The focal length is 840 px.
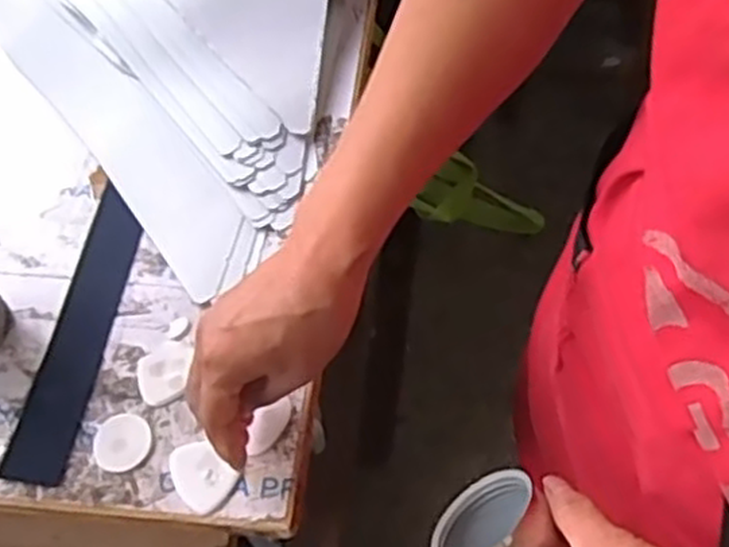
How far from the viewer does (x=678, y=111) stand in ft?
0.92

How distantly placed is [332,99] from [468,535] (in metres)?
0.37

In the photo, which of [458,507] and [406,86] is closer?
[406,86]

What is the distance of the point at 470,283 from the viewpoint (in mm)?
1394

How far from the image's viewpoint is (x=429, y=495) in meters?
1.27

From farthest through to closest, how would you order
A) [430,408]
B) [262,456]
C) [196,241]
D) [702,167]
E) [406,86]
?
[430,408]
[196,241]
[262,456]
[406,86]
[702,167]

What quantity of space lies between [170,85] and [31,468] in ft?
0.99

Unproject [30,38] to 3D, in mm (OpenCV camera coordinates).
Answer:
(-291, -206, 732)

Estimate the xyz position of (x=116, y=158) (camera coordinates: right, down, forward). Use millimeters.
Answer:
(-189, -89, 643)

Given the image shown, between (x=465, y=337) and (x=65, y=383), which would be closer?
(x=65, y=383)

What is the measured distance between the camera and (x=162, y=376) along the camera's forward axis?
0.55 m

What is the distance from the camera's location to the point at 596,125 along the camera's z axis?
1.45 meters

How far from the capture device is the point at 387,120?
16.58 inches

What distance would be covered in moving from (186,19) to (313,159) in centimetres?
15.8

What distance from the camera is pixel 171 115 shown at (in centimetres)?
65.1

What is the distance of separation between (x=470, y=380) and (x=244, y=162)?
80.8 cm

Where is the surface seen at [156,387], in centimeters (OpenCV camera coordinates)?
(-13.3, 7.2, 54.8)

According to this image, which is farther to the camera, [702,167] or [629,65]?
[629,65]

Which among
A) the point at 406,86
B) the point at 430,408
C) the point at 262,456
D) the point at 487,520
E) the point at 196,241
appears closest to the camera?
the point at 406,86

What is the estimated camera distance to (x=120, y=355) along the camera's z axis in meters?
0.56

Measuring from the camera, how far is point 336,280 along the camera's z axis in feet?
1.43

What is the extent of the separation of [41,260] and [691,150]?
474 millimetres

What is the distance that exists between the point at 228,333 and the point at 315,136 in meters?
0.25
